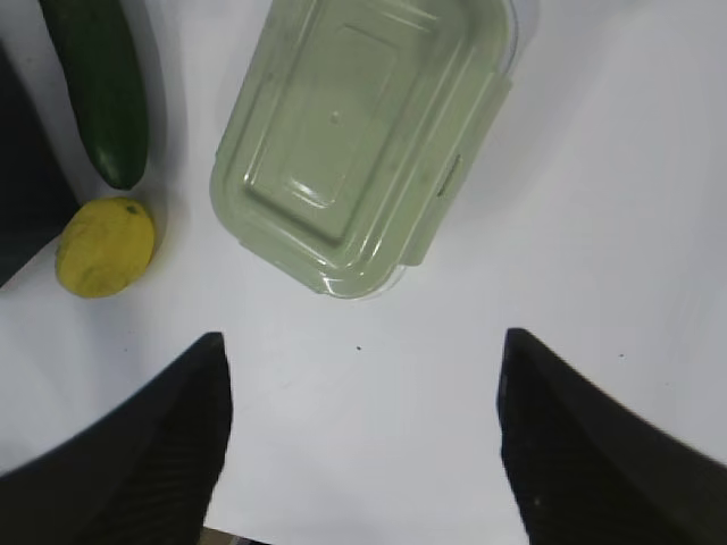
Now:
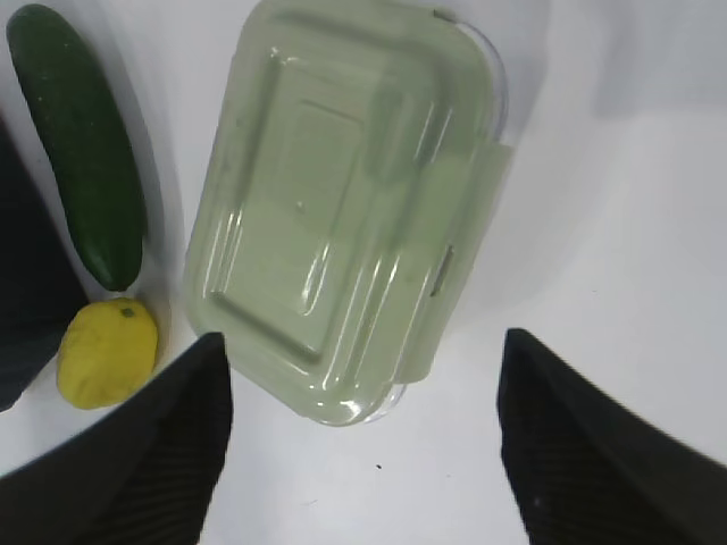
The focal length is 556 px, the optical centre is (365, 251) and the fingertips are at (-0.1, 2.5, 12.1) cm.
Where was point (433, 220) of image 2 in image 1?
[449, 133]
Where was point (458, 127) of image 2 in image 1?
[478, 61]
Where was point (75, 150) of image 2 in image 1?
[91, 52]
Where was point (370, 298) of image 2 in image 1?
[391, 192]
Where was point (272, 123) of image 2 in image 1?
[315, 41]
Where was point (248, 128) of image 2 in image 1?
[294, 43]
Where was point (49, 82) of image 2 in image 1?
out of view
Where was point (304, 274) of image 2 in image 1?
[334, 172]
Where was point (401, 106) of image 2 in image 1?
[434, 38]
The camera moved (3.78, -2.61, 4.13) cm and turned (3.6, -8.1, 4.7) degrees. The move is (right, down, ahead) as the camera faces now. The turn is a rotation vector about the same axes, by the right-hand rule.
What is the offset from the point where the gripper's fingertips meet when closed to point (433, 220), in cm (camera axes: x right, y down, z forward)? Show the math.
Same point in image 1: (449, 133)
Lens distortion: small
Without the rotation = (449, 133) rotated by (-3.6, 8.1, -4.7) degrees = (521, 156)
Parallax in x = 521 − 433 = 88 px
Pixels from centre = 521 − 365 = 156 px
Depth = (focal length × move right − pixels from centre × move ahead) ÷ parallax = (556 × 3.78 − 156 × 4.13) ÷ 88 = (2101.68 − 644.28) ÷ 88 = 1457.4 ÷ 88 = 16.6 cm
Right of the camera = (x − centre x) × depth ÷ focal length = (433 − 365) × 16.6 ÷ 556 = 2.0 cm
Down from the camera = (y − centre y) × depth ÷ focal length = (220 − 251) × 16.6 ÷ 556 = -0.9 cm
Offset = (right, down, depth) − fingertips = (2.0, -0.9, 16.6) − (-0.1, 2.5, 12.1) = (2.1, -3.4, 4.5) cm
Between the fingers? no
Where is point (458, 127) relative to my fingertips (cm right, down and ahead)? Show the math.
Same point in image 1: (478, 61)
Lens distortion: small
Without the rotation = (478, 61) rotated by (-3.6, 8.1, -4.7) degrees = (544, 81)
Parallax in x = 544 − 458 = 86 px
Pixels from centre = 544 − 365 = 179 px
Depth = (focal length × move right − pixels from centre × move ahead) ÷ parallax = (556 × 3.78 − 179 × 4.13) ÷ 86 = (2101.68 − 739.27) ÷ 86 = 1362.41 ÷ 86 = 15.8 cm
Right of the camera = (x − centre x) × depth ÷ focal length = (458 − 365) × 15.8 ÷ 556 = 2.6 cm
Down from the camera = (y − centre y) × depth ÷ focal length = (127 − 251) × 15.8 ÷ 556 = -3.5 cm
Offset = (right, down, depth) − fingertips = (2.6, -3.5, 15.8) − (-0.1, 2.5, 12.1) = (2.7, -6.0, 3.7) cm
Between the fingers? no
